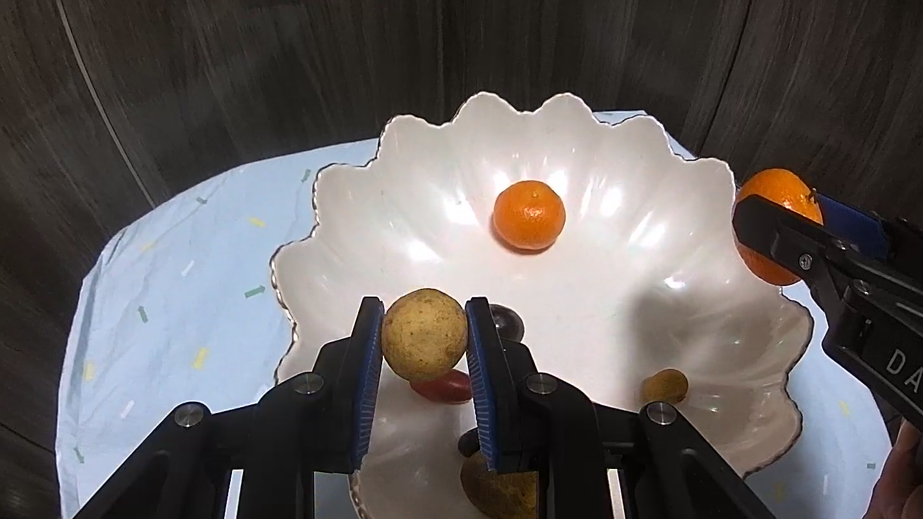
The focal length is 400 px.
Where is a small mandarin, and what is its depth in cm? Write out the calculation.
Position in the image: (530, 216)
Edges: (502, 243), (554, 191)
Size in pixels = √((554 − 502)² + (243 − 191)²) = 74 px
Real size ≈ 4.5 cm
Distance from the camera = focal length × real size ÷ size in pixels = 400 × 4.5 ÷ 74 = 24.3 cm
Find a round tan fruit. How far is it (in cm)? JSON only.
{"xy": [424, 335], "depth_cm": 10.1}
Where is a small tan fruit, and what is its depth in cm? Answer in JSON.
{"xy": [664, 385], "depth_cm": 16.2}
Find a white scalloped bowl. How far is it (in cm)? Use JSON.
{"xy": [624, 286], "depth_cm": 22.7}
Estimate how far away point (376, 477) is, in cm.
12.4
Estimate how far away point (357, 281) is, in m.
0.215
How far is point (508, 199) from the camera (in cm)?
23.9
